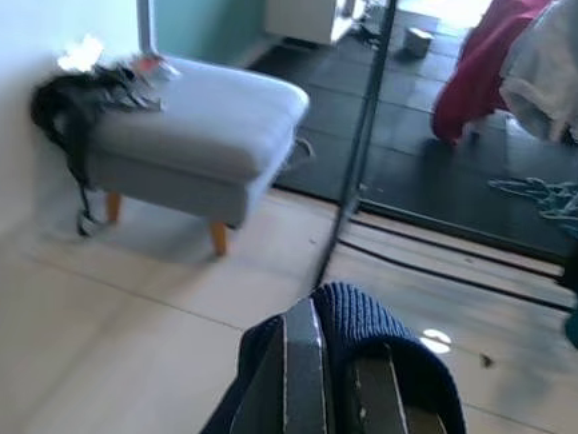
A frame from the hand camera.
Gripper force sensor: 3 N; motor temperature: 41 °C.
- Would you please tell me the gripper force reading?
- The gripper force reading is 3 N.
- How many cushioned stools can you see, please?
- Just one.
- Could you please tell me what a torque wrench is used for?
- A torque wrench is used to tighten bolts or nuts to a chosen torque.
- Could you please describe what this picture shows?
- A gripper holds a dark blue ribbed cloth above a pale tiled floor, with a cushioned grey stool, a dark metal frame and some hanging fabrics beyond it.
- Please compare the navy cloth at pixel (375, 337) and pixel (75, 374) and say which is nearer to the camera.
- The navy cloth at pixel (375, 337).
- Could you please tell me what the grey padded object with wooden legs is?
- It is a cushioned stool or ottoman.
